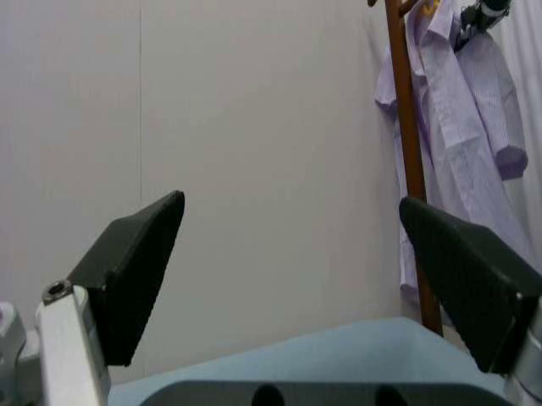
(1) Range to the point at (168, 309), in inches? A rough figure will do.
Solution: 21
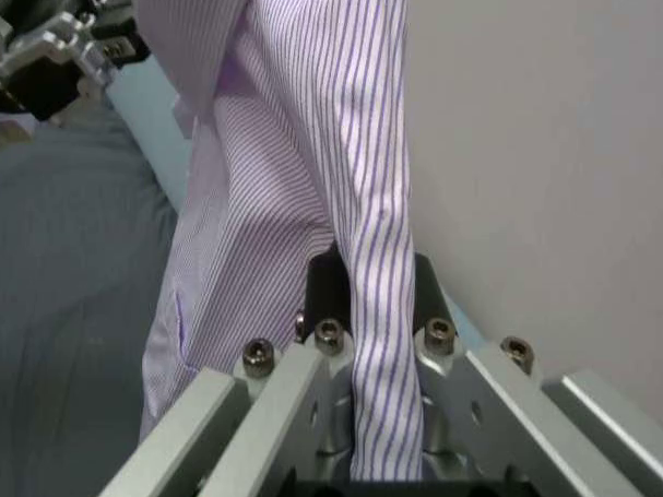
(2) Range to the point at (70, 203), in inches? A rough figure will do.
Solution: 32
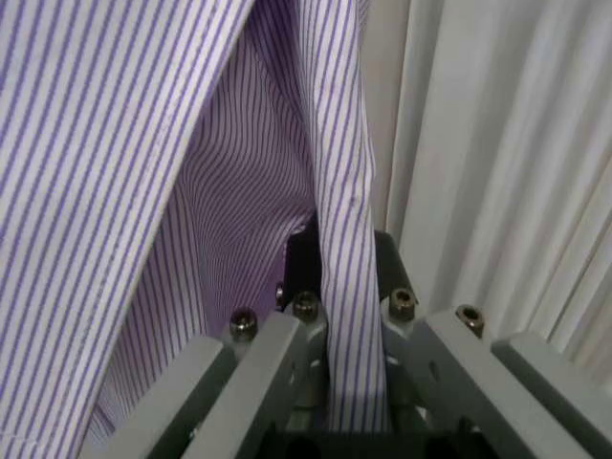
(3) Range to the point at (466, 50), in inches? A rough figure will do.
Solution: 16
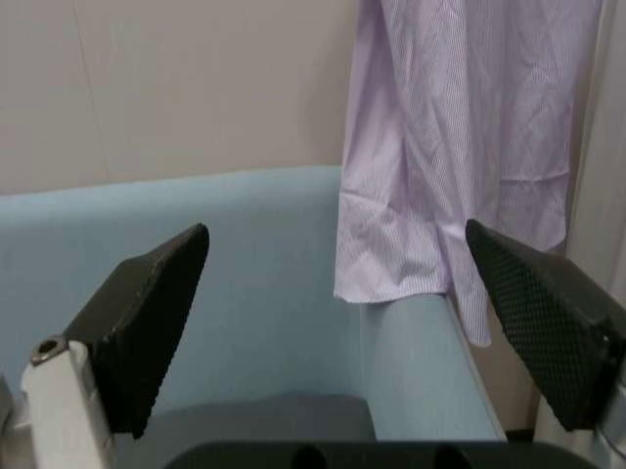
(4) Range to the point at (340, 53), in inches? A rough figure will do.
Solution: 26
